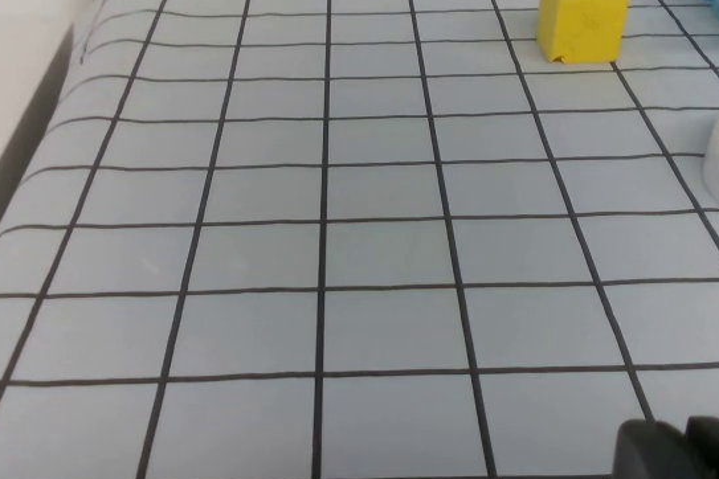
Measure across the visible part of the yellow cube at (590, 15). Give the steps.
True span: about 4.6 cm
Opposite edges: (538, 15), (625, 15)
Span in the image = 625 - 538 = 87 px
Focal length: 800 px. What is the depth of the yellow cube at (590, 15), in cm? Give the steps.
Distance from the camera = focal length * true span / span in the image = 800 * 4.6 / 87 = 42.3 cm
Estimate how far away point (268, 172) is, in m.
0.350
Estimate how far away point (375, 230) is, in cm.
31.7
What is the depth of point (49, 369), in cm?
26.0
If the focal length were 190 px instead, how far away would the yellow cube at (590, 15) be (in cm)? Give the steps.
Distance from the camera = focal length * true span / span in the image = 190 * 4.6 / 87 = 10.0 cm
